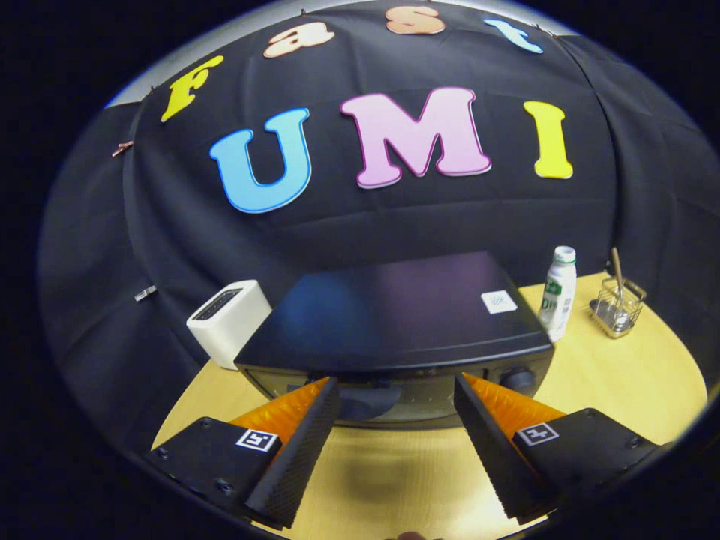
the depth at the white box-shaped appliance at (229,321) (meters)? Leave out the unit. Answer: 0.455
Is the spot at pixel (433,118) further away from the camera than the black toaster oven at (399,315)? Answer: yes
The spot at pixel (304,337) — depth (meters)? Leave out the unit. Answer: 0.245
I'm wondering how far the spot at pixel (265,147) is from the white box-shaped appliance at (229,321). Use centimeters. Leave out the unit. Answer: 55.8
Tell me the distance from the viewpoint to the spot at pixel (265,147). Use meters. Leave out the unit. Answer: 0.613
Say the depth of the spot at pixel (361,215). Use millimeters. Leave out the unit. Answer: 684
